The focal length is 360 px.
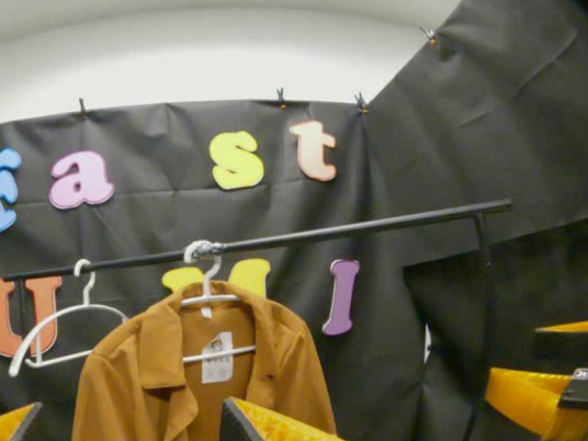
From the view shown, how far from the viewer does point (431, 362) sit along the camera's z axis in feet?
3.58

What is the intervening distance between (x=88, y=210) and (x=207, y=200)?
37.0cm

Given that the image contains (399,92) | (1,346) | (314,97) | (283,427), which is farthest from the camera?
(314,97)

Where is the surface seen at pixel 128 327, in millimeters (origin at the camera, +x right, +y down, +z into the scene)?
(-198, 152, 386)

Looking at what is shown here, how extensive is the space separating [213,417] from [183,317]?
178 millimetres

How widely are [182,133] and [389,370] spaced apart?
1139mm

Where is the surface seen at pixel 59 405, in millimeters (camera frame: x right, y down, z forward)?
(-617, 614, 719)

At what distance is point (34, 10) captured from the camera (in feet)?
4.31

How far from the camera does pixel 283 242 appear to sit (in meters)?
0.46

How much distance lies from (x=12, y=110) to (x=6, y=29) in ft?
2.51

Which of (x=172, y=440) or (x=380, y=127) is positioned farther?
(x=380, y=127)

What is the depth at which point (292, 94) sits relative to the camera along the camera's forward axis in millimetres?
1343

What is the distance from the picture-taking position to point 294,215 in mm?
1118

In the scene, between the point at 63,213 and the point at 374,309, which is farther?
the point at 374,309

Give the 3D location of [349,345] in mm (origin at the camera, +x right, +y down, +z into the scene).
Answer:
(208, 434, 1085)

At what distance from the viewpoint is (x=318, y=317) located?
41.93 inches

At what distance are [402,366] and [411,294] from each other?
27.5 centimetres

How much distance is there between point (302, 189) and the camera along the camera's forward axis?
1.15m

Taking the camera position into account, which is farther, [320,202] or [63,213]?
[320,202]

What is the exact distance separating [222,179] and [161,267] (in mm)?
368

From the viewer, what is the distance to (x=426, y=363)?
3.648ft

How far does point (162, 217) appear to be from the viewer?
3.277 feet

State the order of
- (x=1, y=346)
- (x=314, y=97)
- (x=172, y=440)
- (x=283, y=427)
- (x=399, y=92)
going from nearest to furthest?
(x=283, y=427) < (x=172, y=440) < (x=1, y=346) < (x=399, y=92) < (x=314, y=97)
